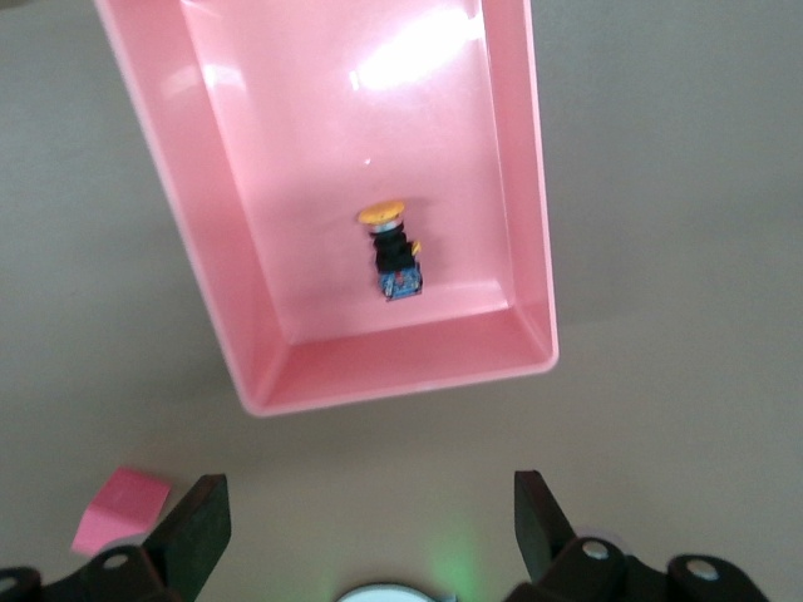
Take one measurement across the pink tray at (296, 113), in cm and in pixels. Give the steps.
Physical size ~ 24.8 cm
Edges: (174, 208), (543, 178)
Size in pixels = sqrt((543 - 174)**2 + (208 - 178)**2) = 370 px
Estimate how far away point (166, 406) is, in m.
0.493
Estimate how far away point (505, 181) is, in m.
0.400
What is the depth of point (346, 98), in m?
0.387
